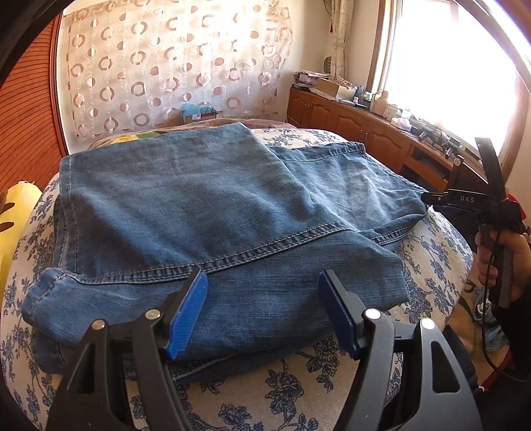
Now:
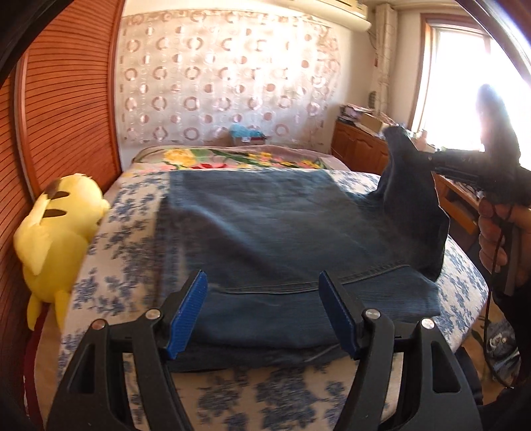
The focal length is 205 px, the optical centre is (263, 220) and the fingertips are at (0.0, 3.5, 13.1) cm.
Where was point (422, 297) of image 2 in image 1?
[374, 279]
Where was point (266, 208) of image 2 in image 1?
[156, 176]
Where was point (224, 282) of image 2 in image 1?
[90, 271]
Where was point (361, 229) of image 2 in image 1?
[282, 185]
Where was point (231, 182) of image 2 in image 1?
[119, 155]
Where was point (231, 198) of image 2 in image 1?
[119, 172]
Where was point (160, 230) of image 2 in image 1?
[56, 221]
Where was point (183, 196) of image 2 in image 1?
[73, 180]
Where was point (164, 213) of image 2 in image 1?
[58, 202]
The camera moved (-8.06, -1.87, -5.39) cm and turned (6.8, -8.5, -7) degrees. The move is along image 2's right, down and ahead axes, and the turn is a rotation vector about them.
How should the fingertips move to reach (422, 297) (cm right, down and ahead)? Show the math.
Match in image 1: (374, 279)
Lens distortion: too large to triangulate
Estimated depth ≈ 15.8 cm
Right of the camera ≈ 17.0 cm
Down from the camera ≈ 8.3 cm
Offset = (right, down, depth) − fingertips = (17.0, 8.3, 15.8) − (0.0, 3.5, 13.1) = (17.0, 4.8, 2.7) cm
Between the fingers? no
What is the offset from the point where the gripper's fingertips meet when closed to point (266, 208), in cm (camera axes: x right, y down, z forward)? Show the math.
Match in image 1: (156, 176)
Lens distortion: too large to triangulate
Estimated depth ≈ 25.8 cm
Right of the camera = (x − centre x) × depth / focal length = (266 − 263) × 25.8 / 205 = 0.4 cm
Down from the camera = (y − centre y) × depth / focal length = (208 − 220) × 25.8 / 205 = -1.5 cm
Offset = (right, down, depth) − fingertips = (0.4, -1.5, 25.8) − (0.0, 3.5, 13.1) = (0.4, -5.0, 12.7) cm
Between the fingers? no
